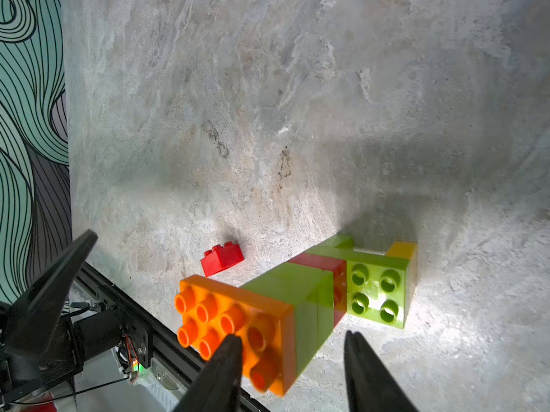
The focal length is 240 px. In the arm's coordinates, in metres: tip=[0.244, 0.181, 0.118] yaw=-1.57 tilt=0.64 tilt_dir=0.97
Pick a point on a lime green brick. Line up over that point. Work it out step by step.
Lime green brick: pixel (376, 274)
Where the gripper would land: (289, 346)
Gap right in the picture ≈ 0.020 m
Gap up in the picture ≈ 0.013 m
Picture right, in the arm's axes = (cos(yaw), sin(yaw)) = (cos(-1.57), sin(-1.57)) = (0.001, -1.000)
Picture up, in the arm's axes = (-sin(yaw), cos(yaw)) = (1.000, 0.001)
Move = gap right · picture right + gap up · picture up = 0.020 · (0.001, -1.000) + 0.013 · (1.000, 0.001) = (0.013, -0.020) m
Target = tip + move = (0.244, 0.181) + (0.013, -0.020) = (0.257, 0.161) m
Distance to move = √(0.013² + (-0.020)²) = 0.024 m
Already lined up (within 0.02 m)? 0.024 ≥ 0.02, so no
